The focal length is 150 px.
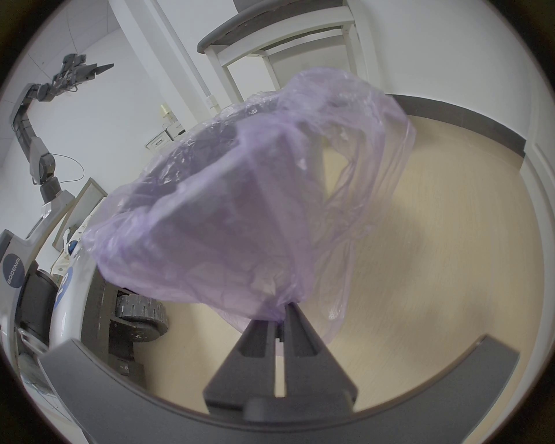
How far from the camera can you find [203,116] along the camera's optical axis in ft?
3.34

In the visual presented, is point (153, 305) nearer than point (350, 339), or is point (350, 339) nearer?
point (350, 339)

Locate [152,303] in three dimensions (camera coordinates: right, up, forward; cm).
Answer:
(-27.7, -18.0, 24.4)

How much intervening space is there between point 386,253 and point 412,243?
53 millimetres

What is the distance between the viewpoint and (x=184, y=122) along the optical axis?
1.12 m

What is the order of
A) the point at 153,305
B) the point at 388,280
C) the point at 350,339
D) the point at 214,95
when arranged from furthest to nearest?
the point at 214,95 → the point at 153,305 → the point at 388,280 → the point at 350,339

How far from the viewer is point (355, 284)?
0.674 ft

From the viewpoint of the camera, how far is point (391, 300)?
0.559ft

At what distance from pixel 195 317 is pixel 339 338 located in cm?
28.3

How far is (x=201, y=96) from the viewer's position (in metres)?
0.89

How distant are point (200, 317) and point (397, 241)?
0.41m

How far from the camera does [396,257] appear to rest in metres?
0.20

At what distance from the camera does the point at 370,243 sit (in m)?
0.24

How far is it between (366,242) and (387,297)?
99mm

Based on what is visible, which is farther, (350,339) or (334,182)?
(334,182)

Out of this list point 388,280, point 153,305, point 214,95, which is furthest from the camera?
point 214,95

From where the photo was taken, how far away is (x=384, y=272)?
0.20 m

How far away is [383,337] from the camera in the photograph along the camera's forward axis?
14.5 cm

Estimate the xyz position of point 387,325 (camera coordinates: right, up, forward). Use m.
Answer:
(0.154, -0.143, 0.153)

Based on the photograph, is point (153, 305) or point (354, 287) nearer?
point (354, 287)

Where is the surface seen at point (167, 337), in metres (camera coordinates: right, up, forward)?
(-0.257, -0.270, 0.245)

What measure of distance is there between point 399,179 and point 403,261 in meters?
0.21

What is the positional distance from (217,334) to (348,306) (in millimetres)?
236
